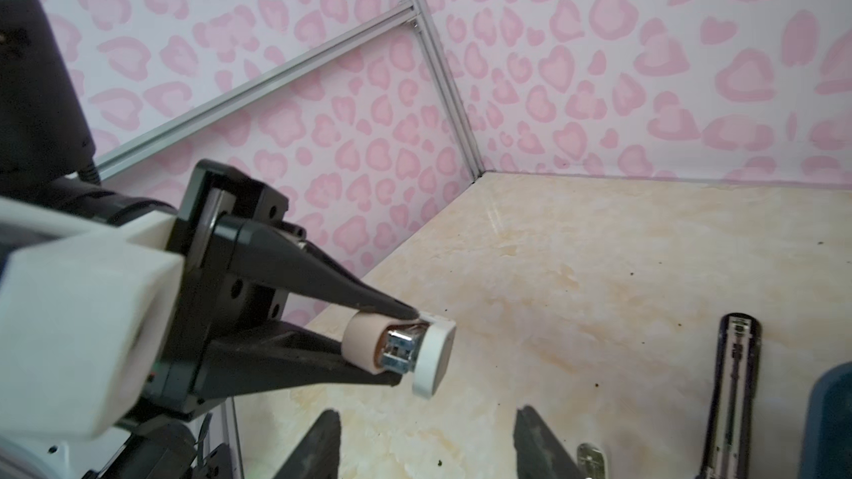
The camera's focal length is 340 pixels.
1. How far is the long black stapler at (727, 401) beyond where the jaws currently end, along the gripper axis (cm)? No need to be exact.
~11 cm
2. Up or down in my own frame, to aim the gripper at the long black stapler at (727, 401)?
down
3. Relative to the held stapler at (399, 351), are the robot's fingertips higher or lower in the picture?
lower
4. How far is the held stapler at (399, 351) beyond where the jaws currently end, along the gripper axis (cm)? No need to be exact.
~4 cm
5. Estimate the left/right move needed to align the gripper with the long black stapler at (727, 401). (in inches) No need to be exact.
right: 9 in
